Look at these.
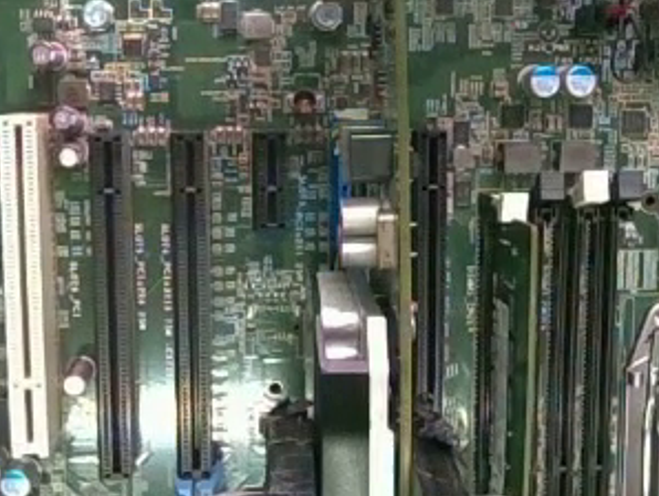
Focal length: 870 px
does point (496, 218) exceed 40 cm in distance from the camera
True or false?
false
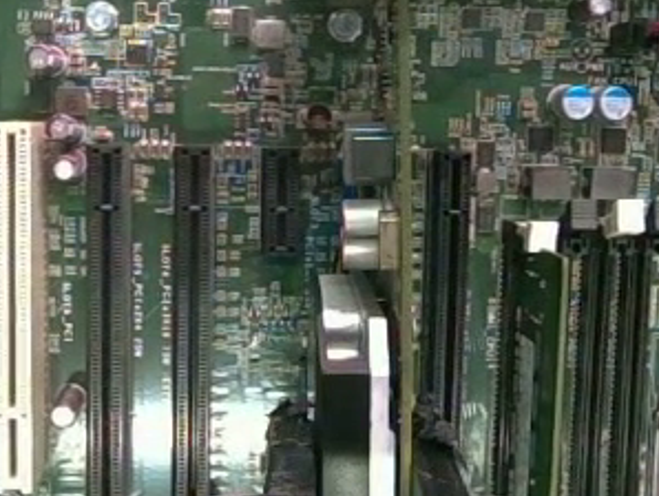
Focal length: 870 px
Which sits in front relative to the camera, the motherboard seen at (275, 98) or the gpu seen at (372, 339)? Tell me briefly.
It looks like the gpu is nearer.
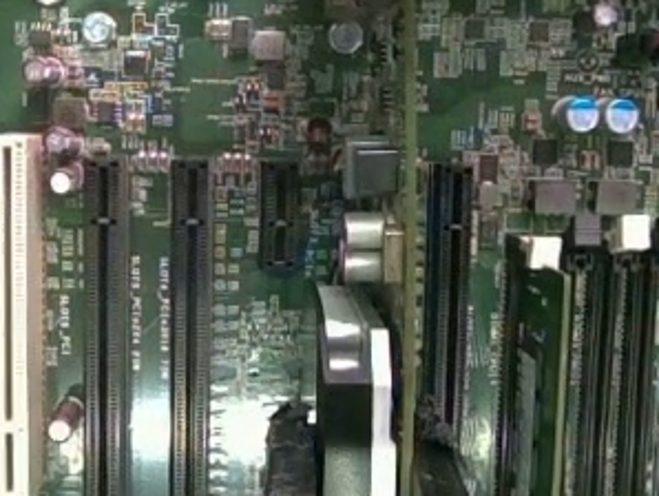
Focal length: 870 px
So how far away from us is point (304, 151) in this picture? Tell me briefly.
The camera is 20.8 cm from point (304, 151).
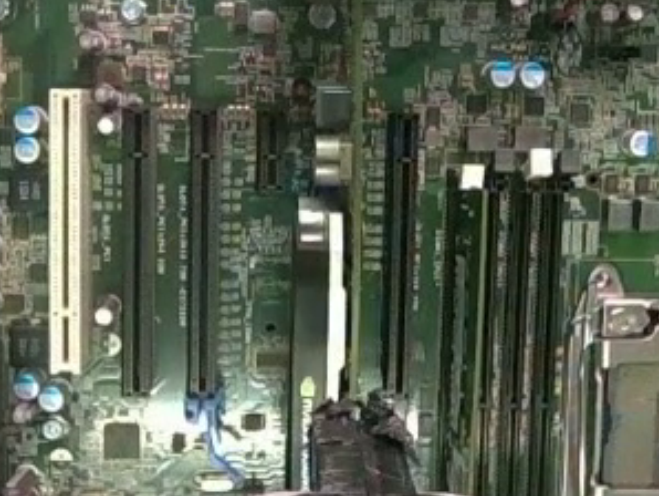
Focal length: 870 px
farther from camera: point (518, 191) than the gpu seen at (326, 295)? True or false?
true
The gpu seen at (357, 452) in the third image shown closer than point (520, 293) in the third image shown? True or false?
true
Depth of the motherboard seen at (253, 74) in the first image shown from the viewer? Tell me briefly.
About 22.3 cm from the camera.
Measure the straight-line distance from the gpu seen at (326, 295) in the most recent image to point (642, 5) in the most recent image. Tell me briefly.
Close to 14.7 cm.
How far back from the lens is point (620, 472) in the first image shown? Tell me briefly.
Point (620, 472) in the first image shown sits about 24.9 cm away.
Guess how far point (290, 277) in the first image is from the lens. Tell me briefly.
I'd say 23.3 cm.
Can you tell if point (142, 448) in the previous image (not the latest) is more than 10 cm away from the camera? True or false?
true
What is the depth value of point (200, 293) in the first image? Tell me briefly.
I'd estimate 23.0 cm.
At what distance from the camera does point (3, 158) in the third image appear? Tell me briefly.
It's roughly 19.3 cm from the lens.
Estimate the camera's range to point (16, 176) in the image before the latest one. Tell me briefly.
Somewhere near 19.4 cm.
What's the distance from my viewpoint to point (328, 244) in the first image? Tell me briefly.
23.2 cm, roughly.
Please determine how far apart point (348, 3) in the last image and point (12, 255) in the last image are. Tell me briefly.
It's about 13.0 cm.
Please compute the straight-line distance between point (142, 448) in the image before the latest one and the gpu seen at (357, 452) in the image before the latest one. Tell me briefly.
About 9.6 cm, straight-line.
